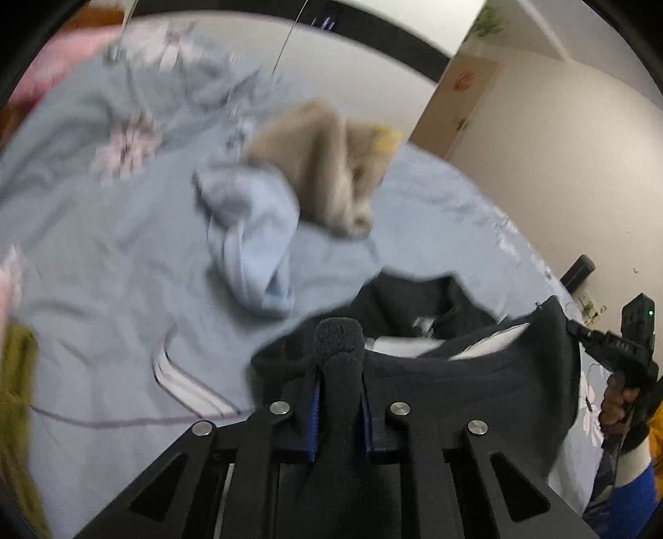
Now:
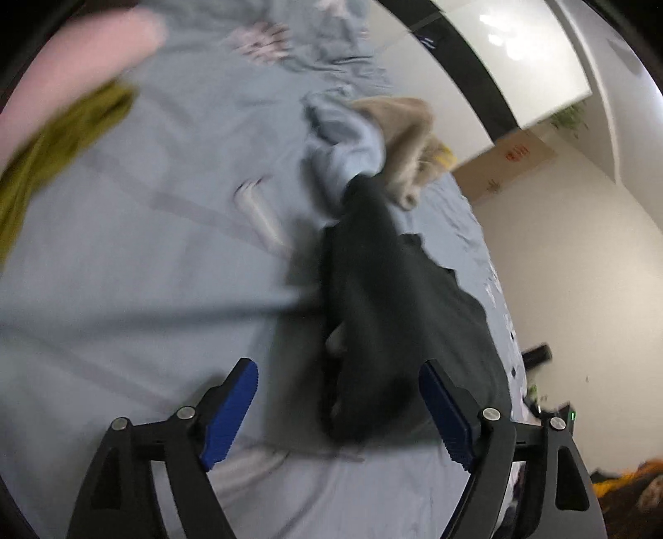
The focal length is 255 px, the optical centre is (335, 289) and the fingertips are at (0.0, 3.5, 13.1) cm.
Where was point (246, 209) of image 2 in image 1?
[166, 382]
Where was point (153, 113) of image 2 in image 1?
[53, 328]
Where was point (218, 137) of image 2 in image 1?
[115, 307]
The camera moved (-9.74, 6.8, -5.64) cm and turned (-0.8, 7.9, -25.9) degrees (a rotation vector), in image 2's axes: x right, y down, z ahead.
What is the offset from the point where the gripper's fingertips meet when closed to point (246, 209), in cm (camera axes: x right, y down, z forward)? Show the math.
Same point in image 1: (166, 382)
Lens distortion: too large to triangulate
Depth by eye ≈ 19.3 cm
Right of the camera ≈ -7.3 cm
Down from the camera ≈ -6.6 cm
Offset = (right, down, depth) − fingertips = (-7.3, -6.6, 19.3) − (0.0, 3.5, 13.1) = (-7.3, -10.1, 6.2) cm
Would the fingertips close on that exact spot? no
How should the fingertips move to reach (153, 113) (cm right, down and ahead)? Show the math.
Same point in image 1: (53, 328)
Lens distortion: too large to triangulate
Depth by eye ≈ 14.3 cm
Right of the camera ≈ -16.6 cm
Down from the camera ≈ -16.0 cm
Offset = (right, down, depth) − fingertips = (-16.6, -16.0, 14.3) − (0.0, 3.5, 13.1) = (-16.6, -19.5, 1.2) cm
Would the fingertips close on that exact spot? no
